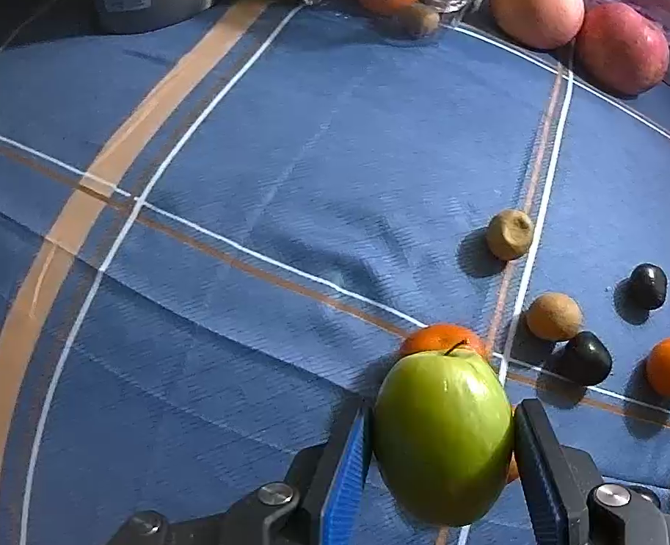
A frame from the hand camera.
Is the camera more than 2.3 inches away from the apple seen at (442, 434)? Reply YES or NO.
YES
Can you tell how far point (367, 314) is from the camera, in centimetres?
20.8
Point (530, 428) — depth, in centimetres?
9.6
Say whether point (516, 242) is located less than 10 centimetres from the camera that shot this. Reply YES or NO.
NO
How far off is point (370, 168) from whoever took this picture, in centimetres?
23.9
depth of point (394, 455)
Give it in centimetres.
10.9
